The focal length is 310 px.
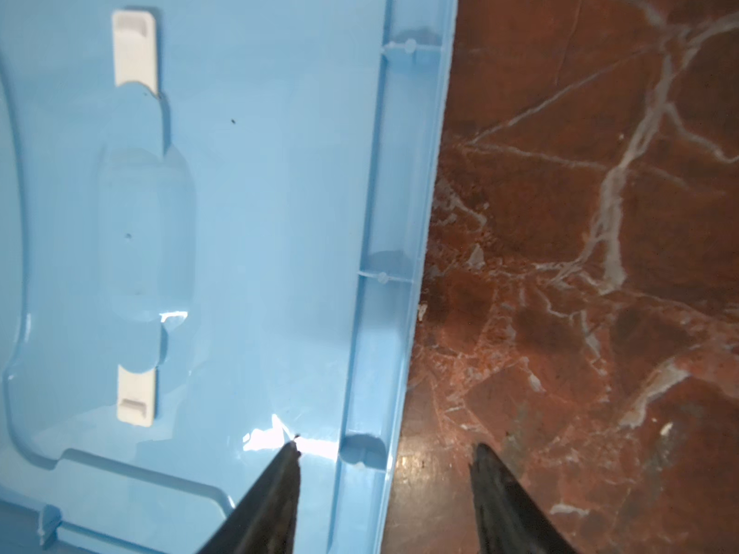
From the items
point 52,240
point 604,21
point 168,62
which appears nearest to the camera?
point 604,21

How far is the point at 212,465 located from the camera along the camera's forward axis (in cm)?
15.0

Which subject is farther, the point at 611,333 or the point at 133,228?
the point at 133,228

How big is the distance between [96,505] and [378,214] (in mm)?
204

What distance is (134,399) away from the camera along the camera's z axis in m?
0.153

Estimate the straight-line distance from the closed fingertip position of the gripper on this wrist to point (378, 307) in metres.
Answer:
0.050

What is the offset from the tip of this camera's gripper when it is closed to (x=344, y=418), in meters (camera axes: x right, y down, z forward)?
(-0.013, 0.006, 0.041)

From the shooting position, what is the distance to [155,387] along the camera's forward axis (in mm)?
150

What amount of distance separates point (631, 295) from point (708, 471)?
2.83 inches

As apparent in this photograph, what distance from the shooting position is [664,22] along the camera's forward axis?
100 millimetres

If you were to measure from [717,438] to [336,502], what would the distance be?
154 mm

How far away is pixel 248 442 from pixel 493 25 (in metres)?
0.187

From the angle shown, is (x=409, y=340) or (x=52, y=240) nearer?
(x=409, y=340)

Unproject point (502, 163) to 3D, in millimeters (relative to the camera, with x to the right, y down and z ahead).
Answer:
(50, -39, 115)

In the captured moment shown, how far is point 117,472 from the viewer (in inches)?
6.38

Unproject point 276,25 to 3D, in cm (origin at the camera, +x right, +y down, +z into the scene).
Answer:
(-3.4, -8.8, 11.8)

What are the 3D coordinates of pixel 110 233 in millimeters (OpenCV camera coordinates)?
(-114, -18, 143)

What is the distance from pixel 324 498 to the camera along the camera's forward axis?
0.142 metres

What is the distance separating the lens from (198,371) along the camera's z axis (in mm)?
145

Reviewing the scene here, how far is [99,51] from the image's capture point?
13.3 centimetres

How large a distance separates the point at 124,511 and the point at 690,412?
26.1 centimetres

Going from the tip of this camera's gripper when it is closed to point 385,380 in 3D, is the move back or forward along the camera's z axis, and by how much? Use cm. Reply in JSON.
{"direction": "forward", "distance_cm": 3.5}

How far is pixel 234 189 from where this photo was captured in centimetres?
13.0

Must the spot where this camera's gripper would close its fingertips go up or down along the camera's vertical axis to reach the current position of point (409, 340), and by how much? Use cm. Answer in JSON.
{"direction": "up", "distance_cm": 2.7}

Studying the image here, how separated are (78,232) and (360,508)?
0.172m

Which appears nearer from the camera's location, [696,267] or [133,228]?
[696,267]

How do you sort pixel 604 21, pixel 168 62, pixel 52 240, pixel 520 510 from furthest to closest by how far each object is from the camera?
1. pixel 52 240
2. pixel 168 62
3. pixel 604 21
4. pixel 520 510
